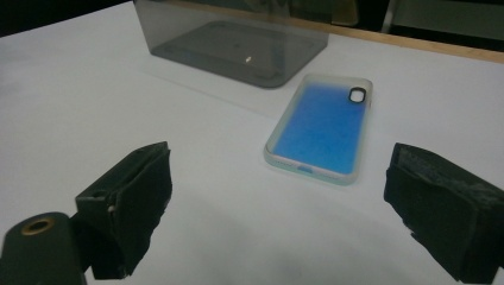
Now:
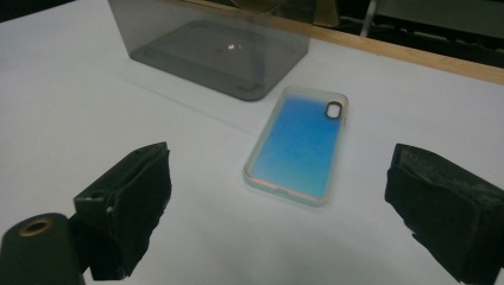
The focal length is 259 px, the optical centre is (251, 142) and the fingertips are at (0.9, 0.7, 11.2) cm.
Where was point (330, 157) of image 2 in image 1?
[356, 138]
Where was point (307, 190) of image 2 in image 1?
[333, 168]
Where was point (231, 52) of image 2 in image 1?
[249, 47]
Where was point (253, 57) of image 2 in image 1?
[272, 50]
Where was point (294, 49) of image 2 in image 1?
[313, 43]
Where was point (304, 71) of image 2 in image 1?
[325, 61]
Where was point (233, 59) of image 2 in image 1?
[252, 53]
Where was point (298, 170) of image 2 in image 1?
[323, 149]
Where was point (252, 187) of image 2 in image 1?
[273, 165]
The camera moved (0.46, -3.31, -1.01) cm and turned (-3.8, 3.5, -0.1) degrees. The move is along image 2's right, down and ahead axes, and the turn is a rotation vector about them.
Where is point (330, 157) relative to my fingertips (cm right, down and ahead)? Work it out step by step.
Same point in image 1: (356, 138)
Lens distortion: small
Without the rotation = (356, 138) rotated by (3.8, -3.5, 0.1) degrees = (338, 121)
Shift in y = 121 - 157 = -36 px
Pixels from centre = 121 - 142 = -21 px
Depth = (focal length · move down - pixels from centre · move ahead) / shift = (259 · (-3.31) - (-21) · (-1.01)) / (-36) = (-857.29 - 21.21) / (-36) = -878.5 / (-36) = 24.4 cm
Right of the camera = (x - centre x) · depth / focal length = (330 - 251) · 24.4 / 259 = 7.4 cm
Down from the camera = (y - centre y) · depth / focal length = (157 - 142) · 24.4 / 259 = 1.4 cm
Offset = (right, down, depth) - fingertips = (7.4, 1.4, 24.4) - (0.9, 0.7, 11.2) = (6.5, 0.7, 13.2) cm
Between the fingers? no
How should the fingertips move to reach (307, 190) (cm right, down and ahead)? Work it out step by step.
Same point in image 1: (333, 168)
Lens distortion: small
Without the rotation = (333, 168) rotated by (3.8, -3.5, 0.1) degrees = (316, 151)
Shift in y = 151 - 190 = -39 px
Pixels from centre = 151 - 142 = 9 px
Depth = (focal length · move down - pixels from centre · move ahead) / shift = (259 · (-3.31) - 9 · (-1.01)) / (-39) = (-857.29 - (-9.09)) / (-39) = -848.2 / (-39) = 21.7 cm
Right of the camera = (x - centre x) · depth / focal length = (307 - 251) · 21.7 / 259 = 4.7 cm
Down from the camera = (y - centre y) · depth / focal length = (190 - 142) · 21.7 / 259 = 4.0 cm
Offset = (right, down, depth) - fingertips = (4.7, 4.0, 21.7) - (0.9, 0.7, 11.2) = (3.8, 3.3, 10.5) cm
Between the fingers? no
